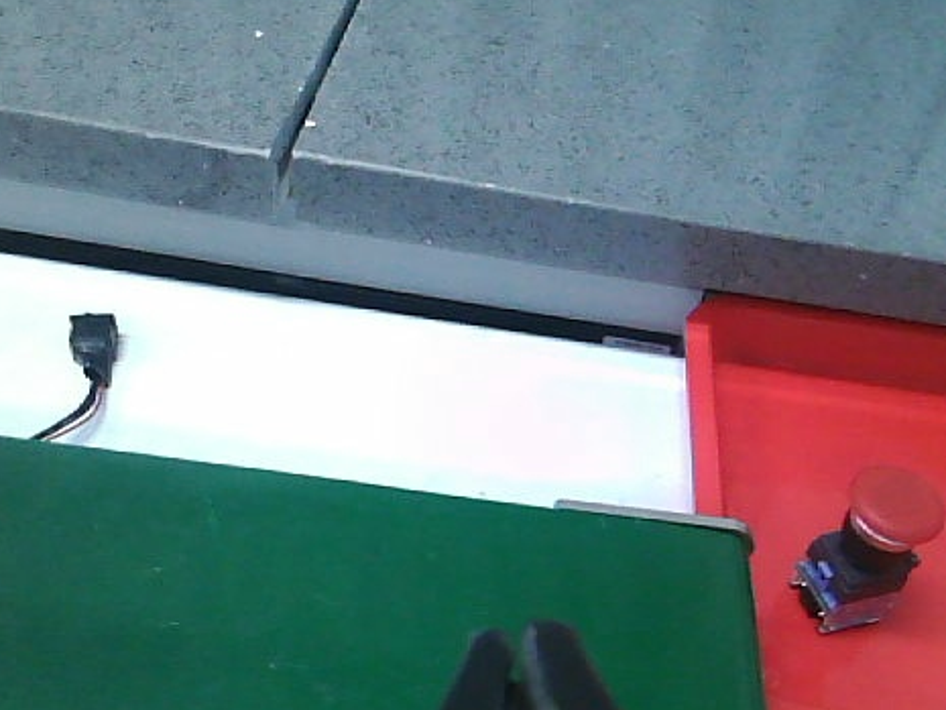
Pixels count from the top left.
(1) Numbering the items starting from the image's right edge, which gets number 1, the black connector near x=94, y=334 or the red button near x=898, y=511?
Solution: the red button
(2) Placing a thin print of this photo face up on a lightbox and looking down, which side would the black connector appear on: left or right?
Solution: left
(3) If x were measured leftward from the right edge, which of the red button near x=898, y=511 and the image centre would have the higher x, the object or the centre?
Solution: the centre
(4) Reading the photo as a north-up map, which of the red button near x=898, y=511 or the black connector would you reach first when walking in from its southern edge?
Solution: the red button
